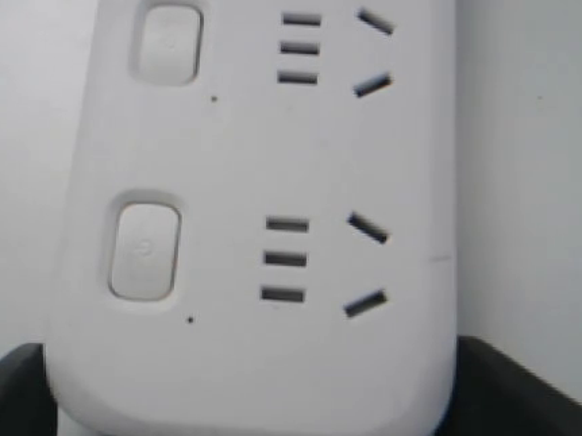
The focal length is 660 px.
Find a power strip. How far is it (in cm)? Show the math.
Location: (254, 285)
Edge pixels: (69, 201), (453, 201)
Size in the image = 453 − 69 = 384 px
True size ≈ 6.3 cm
Depth = focal length × true size ÷ size in the image = 660 × 6.3 ÷ 384 = 10.8 cm
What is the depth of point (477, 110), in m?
0.157
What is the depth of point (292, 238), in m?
0.106
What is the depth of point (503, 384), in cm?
9.7
